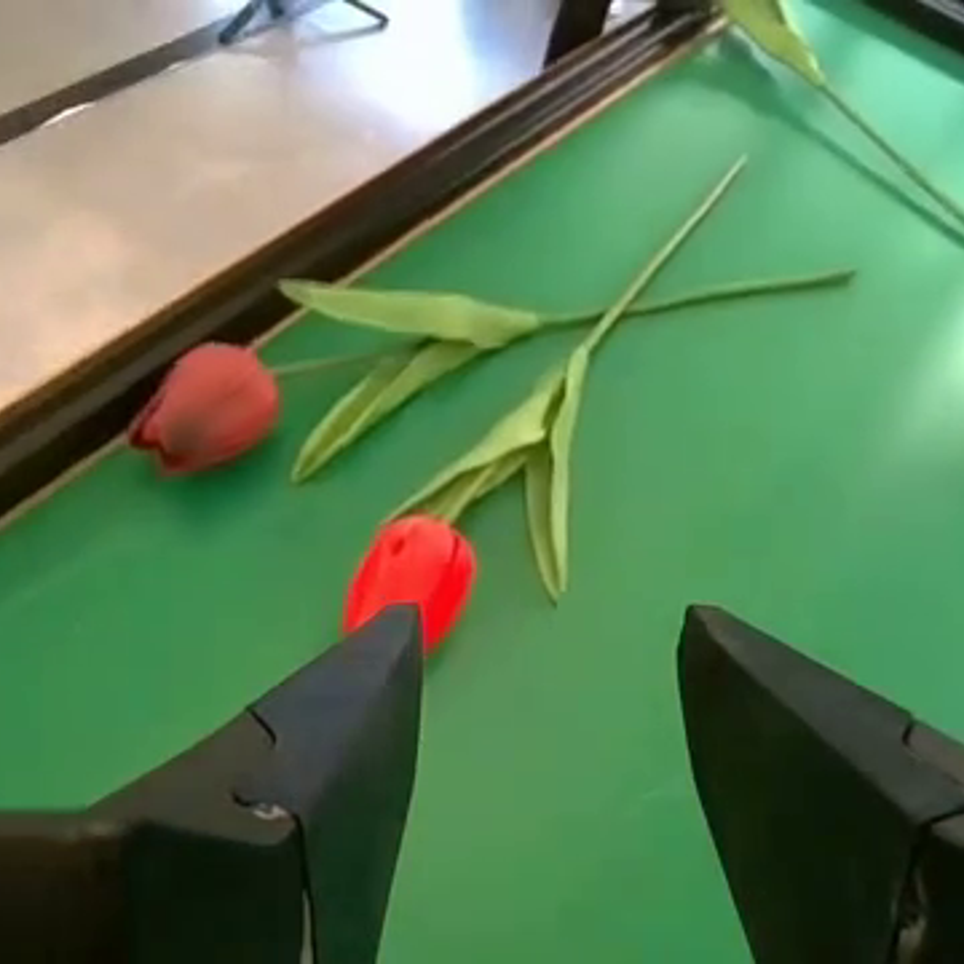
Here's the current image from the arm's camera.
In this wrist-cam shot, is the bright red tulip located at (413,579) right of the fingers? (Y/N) N
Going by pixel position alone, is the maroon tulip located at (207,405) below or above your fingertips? The maroon tulip located at (207,405) appears above the fingertips in the photo.
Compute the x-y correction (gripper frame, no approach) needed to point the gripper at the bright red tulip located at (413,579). Shift 2.9 cm left and 5.1 cm down.
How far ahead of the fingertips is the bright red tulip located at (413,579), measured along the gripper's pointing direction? Still 12.4 cm.
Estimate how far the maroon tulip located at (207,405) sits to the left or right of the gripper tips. About 9.3 cm left.
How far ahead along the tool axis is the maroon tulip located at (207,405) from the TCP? Roughly 15.7 cm ahead of the tips.
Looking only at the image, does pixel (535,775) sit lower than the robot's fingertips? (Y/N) Y.
